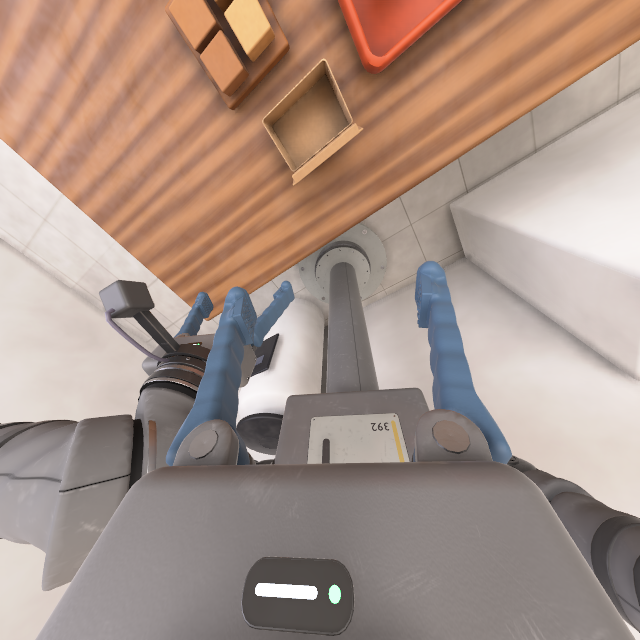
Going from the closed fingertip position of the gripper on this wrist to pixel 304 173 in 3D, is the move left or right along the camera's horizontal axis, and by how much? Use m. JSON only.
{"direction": "left", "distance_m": 0.032}

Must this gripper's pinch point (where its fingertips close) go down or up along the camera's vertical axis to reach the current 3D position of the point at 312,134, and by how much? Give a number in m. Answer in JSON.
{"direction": "up", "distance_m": 0.343}

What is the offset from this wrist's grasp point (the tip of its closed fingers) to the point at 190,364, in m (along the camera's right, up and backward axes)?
(-0.123, -0.061, -0.025)

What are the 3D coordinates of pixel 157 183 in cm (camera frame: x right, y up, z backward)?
(-36.5, 30.7, -50.6)

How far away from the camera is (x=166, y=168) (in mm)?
489

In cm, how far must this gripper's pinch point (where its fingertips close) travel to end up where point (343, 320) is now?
63.7

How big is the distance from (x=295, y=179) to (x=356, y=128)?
0.109 m

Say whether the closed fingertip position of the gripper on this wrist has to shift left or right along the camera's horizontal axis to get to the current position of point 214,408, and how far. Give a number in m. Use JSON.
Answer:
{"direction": "left", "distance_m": 0.050}

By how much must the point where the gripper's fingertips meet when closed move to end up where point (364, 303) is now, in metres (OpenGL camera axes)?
(0.304, 0.094, -1.404)

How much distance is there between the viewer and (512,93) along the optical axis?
1.307 ft

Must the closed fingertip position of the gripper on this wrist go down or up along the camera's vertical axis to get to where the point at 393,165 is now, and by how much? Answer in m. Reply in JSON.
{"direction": "up", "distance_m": 0.299}

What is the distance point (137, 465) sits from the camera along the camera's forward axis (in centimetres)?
13.4

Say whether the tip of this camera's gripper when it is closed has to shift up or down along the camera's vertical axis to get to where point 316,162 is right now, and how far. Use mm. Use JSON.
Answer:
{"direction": "up", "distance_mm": 218}

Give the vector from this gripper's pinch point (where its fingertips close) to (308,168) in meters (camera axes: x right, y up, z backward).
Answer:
(-0.026, 0.212, -0.171)

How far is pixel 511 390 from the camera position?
0.731 metres

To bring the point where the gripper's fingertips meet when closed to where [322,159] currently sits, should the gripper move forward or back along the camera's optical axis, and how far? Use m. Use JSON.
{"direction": "forward", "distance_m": 0.164}

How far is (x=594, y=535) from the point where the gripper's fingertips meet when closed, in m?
0.373

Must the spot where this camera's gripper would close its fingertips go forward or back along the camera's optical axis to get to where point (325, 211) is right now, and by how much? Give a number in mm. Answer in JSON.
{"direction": "forward", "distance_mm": 347}
